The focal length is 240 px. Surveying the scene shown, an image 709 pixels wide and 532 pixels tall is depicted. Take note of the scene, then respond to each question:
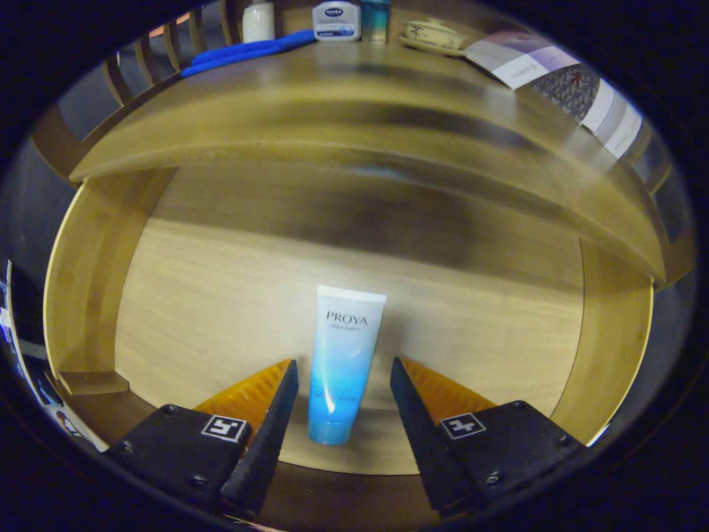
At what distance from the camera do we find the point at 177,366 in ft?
0.443

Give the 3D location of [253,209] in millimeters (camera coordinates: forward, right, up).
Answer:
(180, -83, 54)

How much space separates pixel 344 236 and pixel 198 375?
0.171 meters

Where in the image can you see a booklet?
(557,77)

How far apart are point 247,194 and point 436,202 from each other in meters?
0.162

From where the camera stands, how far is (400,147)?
0.228 feet

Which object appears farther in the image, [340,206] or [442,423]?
[340,206]

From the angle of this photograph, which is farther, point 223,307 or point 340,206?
point 340,206

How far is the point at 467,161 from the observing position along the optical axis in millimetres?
69

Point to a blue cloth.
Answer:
(247, 52)

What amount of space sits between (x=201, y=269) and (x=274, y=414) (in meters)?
0.141

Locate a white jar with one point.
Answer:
(336, 21)

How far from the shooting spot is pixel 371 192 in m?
0.186

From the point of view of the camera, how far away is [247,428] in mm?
62

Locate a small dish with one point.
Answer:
[431,37]

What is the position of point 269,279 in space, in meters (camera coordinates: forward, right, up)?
(0.162, -0.061, -0.011)

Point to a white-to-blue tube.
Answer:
(341, 366)

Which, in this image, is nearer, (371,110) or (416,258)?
(371,110)

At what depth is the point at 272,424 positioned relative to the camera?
74 millimetres

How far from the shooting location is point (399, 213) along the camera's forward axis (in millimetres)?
180

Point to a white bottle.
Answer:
(258, 21)

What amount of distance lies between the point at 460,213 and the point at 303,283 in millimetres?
140

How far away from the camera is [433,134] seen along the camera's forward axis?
0.071 m
